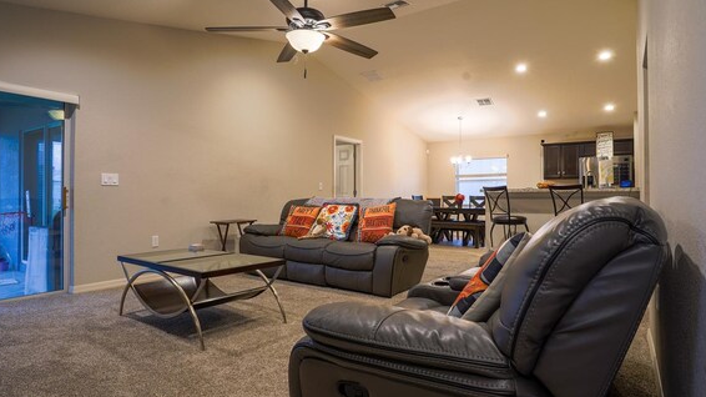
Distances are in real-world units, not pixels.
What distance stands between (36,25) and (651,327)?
5550mm

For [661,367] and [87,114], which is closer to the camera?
[661,367]

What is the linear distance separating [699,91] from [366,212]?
347cm

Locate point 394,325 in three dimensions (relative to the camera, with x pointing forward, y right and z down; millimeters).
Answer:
(1080, 114, 343)

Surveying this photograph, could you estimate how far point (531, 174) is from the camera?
9391mm

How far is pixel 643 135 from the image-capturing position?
9.15ft

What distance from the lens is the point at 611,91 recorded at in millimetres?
6637

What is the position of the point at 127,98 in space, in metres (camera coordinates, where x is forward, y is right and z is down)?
(4.46, -2.46, -1.10)

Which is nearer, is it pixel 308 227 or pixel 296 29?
pixel 296 29

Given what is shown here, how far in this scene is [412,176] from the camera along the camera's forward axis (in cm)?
991

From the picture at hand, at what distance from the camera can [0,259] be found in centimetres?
383

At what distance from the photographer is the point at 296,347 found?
49.6 inches

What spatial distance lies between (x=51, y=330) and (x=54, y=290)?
1425mm

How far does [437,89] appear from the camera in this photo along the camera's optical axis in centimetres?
727

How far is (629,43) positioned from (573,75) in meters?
1.04

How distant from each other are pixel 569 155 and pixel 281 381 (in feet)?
28.4

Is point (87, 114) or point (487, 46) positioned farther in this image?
point (487, 46)

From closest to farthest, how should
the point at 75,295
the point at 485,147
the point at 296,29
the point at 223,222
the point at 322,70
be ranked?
the point at 296,29
the point at 75,295
the point at 223,222
the point at 322,70
the point at 485,147

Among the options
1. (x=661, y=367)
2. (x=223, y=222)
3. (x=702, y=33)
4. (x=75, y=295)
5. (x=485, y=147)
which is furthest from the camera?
(x=485, y=147)

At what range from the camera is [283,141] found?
20.1ft

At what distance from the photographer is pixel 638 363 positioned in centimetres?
214

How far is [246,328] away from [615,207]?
253 cm

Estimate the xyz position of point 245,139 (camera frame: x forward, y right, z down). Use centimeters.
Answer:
(559, -149, -82)
